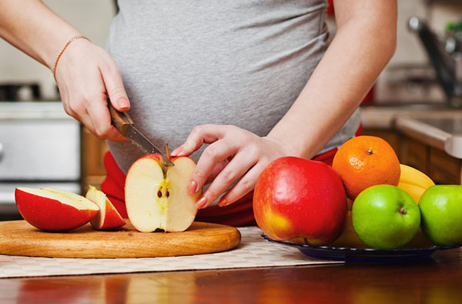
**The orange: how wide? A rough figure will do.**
7 cm

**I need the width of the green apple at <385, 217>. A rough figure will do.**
7 cm

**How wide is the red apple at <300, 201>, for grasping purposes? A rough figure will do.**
10 cm

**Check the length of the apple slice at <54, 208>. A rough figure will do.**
9 cm

